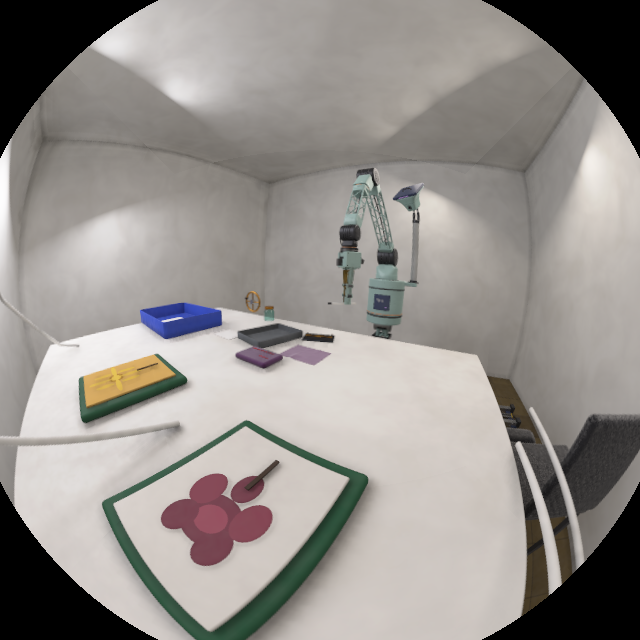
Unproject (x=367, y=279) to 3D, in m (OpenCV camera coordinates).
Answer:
(0.594, -0.507, 2.628)

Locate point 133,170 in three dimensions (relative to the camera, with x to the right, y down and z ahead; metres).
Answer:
(-1.986, -1.592, 1.276)

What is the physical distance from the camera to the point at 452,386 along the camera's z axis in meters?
0.590

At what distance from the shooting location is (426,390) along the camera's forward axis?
0.580m

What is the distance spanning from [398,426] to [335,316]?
2.535 metres

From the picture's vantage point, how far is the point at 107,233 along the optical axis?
4.178 feet

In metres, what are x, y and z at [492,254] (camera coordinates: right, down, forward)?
(1.927, -0.732, 1.797)

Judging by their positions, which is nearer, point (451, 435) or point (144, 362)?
point (451, 435)

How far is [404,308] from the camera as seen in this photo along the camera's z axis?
2.459 m

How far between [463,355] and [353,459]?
2.608 feet

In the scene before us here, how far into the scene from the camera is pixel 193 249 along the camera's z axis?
7.421 ft

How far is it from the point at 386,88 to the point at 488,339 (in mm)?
2681

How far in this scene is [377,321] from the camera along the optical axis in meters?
1.600

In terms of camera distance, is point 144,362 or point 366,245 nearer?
point 144,362

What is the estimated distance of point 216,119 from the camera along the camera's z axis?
1.225 metres

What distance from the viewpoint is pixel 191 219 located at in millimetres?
2129

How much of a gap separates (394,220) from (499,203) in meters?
1.355

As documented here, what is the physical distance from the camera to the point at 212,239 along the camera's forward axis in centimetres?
247.3

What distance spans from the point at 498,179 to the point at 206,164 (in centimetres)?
362.9

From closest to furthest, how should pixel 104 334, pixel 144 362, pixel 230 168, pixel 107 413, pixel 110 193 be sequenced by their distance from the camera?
1. pixel 107 413
2. pixel 144 362
3. pixel 104 334
4. pixel 110 193
5. pixel 230 168

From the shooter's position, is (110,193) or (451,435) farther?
(110,193)

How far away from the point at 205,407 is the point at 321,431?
293 mm

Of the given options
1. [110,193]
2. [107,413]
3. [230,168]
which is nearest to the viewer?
[107,413]
